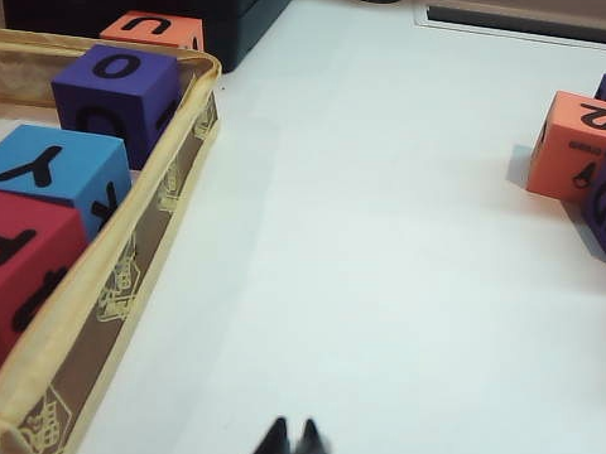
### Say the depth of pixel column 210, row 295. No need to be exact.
28 centimetres

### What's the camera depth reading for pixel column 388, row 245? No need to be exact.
31 centimetres

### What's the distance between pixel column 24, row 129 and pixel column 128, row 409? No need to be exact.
14 centimetres

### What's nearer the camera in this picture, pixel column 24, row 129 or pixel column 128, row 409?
Pixel column 128, row 409

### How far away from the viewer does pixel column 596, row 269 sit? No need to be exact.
31 centimetres

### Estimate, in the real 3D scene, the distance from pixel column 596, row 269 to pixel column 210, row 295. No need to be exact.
21 centimetres

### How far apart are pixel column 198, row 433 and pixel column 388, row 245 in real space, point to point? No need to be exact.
14 centimetres

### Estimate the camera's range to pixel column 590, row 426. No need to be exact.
23 centimetres

